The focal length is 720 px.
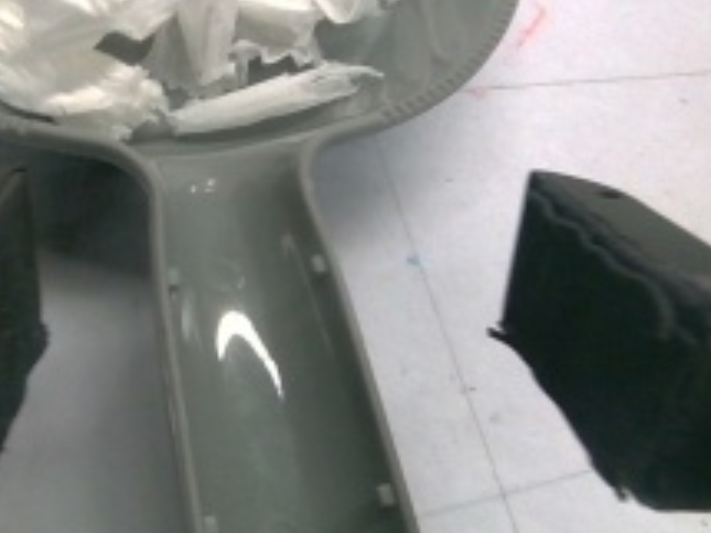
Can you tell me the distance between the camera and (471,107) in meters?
0.181

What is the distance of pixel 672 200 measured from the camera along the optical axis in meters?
0.190

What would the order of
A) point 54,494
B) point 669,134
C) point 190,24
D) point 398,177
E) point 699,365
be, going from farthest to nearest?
point 669,134
point 398,177
point 190,24
point 54,494
point 699,365

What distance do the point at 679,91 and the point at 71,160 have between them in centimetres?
16.1

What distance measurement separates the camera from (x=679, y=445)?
0.082m

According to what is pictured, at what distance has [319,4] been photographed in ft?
0.508

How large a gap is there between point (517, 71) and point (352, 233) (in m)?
0.070

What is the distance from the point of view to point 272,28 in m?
0.152

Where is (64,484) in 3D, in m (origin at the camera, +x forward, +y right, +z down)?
(0.113, -0.048, 0.036)

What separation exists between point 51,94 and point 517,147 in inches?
4.24

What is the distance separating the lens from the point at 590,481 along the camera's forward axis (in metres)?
0.149

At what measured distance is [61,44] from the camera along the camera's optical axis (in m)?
0.128

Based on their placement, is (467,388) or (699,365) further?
(467,388)

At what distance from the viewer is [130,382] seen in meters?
0.124

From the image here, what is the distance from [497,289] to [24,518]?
4.12 inches

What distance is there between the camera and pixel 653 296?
0.273ft

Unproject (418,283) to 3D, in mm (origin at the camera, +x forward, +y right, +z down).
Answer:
(155, 12, 4)

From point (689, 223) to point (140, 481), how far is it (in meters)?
0.143

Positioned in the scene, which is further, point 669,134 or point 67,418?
point 669,134

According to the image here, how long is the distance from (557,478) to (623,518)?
15 mm

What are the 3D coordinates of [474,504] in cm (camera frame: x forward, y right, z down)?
(13.8, 2.1, 4.4)

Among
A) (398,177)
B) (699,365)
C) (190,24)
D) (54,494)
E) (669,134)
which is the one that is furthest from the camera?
(669,134)

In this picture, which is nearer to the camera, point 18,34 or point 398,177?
point 18,34
